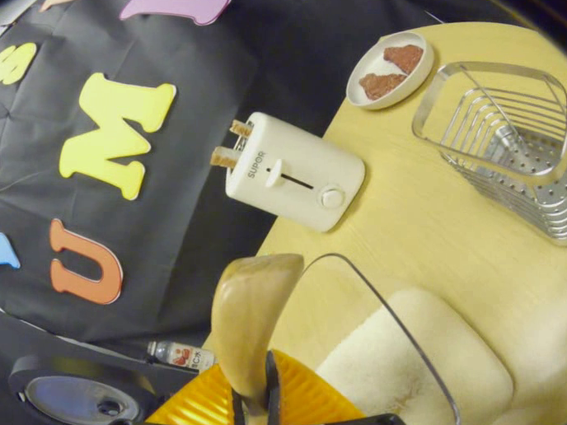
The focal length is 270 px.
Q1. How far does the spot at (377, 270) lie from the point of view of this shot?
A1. 27.2cm

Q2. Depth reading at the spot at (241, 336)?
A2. 8.6cm

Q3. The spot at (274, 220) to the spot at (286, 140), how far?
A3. 41.1cm

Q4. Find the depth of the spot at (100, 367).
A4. 22.9cm

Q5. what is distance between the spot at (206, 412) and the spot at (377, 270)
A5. 24.4cm

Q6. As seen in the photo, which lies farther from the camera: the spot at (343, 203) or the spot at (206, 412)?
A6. the spot at (343, 203)

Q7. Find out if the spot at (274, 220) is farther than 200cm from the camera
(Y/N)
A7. N

